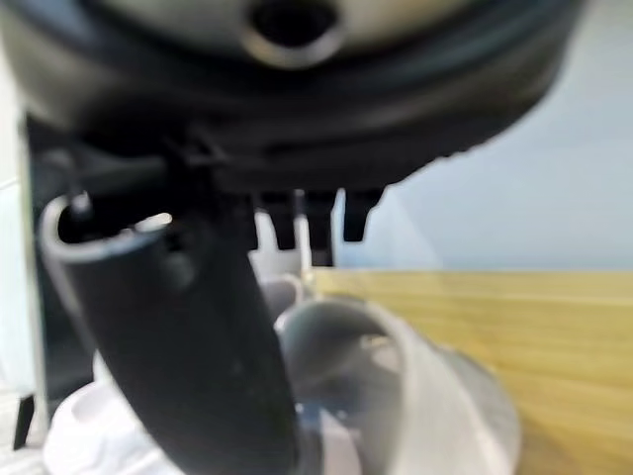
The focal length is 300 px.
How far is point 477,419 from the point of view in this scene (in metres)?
0.123

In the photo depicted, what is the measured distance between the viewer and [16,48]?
0.043m

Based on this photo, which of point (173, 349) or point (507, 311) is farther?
point (507, 311)

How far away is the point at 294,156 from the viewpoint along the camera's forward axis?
2.37 inches

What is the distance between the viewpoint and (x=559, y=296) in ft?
0.677

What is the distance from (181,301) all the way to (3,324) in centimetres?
66.5

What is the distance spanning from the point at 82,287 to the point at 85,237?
12 millimetres

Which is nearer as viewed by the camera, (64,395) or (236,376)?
(236,376)

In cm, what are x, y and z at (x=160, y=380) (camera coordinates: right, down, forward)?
(-3.6, 3.1, 7.0)

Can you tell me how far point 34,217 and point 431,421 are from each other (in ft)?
0.705

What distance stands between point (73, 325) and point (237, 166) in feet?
0.580

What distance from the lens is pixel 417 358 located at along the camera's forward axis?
0.132 meters

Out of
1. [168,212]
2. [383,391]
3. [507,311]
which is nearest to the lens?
[168,212]

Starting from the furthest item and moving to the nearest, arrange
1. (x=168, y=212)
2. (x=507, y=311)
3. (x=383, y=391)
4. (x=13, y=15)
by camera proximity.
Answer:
(x=507, y=311) → (x=383, y=391) → (x=168, y=212) → (x=13, y=15)

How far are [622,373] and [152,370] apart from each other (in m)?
0.261

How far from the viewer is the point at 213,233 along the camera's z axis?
6.6 centimetres

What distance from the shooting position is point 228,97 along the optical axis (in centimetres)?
4.8

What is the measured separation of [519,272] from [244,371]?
22.6 centimetres

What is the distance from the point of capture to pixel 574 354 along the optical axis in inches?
7.75

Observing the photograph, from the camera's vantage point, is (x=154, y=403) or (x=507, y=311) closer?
(x=154, y=403)

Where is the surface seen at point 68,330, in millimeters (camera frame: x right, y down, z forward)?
(-142, 47, 171)

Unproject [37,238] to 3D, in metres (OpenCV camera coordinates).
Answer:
(-0.148, -0.005, 0.157)

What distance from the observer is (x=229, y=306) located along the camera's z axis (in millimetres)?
71
